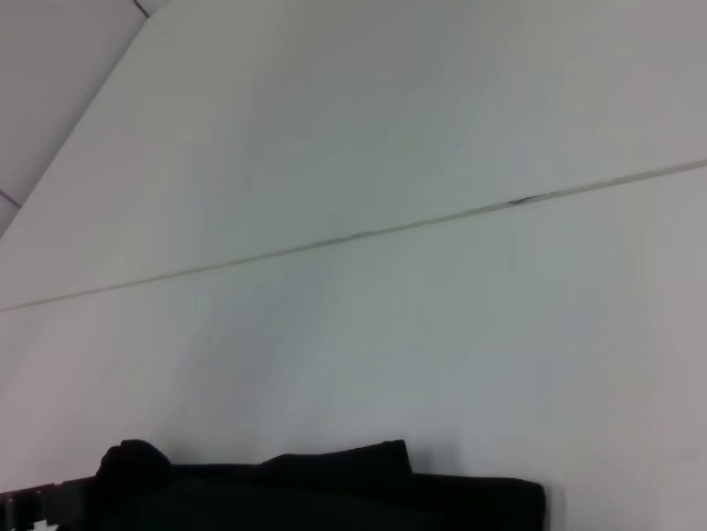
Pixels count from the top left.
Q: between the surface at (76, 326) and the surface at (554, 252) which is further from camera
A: Comparing the surface at (554, 252) and the surface at (76, 326), the more distant object is the surface at (76, 326).
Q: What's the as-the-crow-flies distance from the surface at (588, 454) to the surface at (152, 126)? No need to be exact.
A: The actual distance between the surface at (588, 454) and the surface at (152, 126) is close to 26 in.
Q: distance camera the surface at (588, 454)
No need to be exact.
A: Measured from the camera, the surface at (588, 454) is 11 in away.
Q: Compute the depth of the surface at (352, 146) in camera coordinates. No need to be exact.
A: The camera is separated from the surface at (352, 146) by 20 in.
